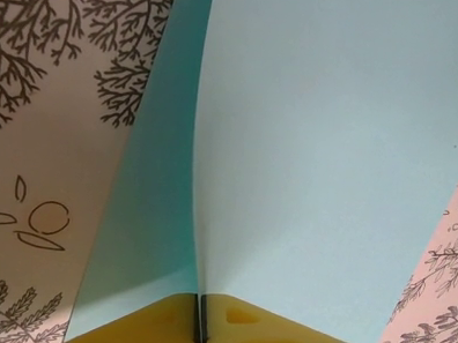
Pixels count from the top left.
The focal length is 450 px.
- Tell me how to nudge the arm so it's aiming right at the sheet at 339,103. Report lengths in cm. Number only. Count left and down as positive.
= [-3.2, -3.6]
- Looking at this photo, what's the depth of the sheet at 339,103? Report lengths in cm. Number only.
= 10.5
